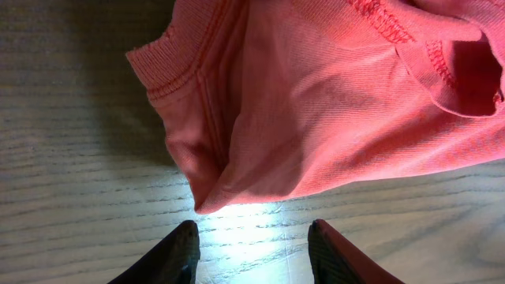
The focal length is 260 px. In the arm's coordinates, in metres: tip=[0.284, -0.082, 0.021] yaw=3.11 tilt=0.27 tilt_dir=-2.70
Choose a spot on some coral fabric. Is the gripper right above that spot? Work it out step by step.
Coral fabric: pixel (316, 95)
Spot straight below the gripper: (236, 189)
Offset right in the image: about 0.024 m
Offset up in the image: about 0.050 m
Image right, in the arm's axes = (cos(yaw), sin(yaw)) = (cos(3.11), sin(3.11)) = (-1.000, 0.032)
Image up, in the arm's axes = (-sin(yaw), cos(yaw)) = (-0.032, -1.000)
Move = offset right * image right + offset up * image up = 0.024 * (-1.000, 0.032) + 0.050 * (-0.032, -1.000) = (-0.026, -0.049) m
Target = tip + move = (0.284, -0.082) + (-0.026, -0.049) = (0.258, -0.131) m
Distance to move = sqrt((-0.026)^2 + (-0.049)^2) = 0.055 m
Lined up (within 0.02 m)? 0.055 >= 0.02, so no
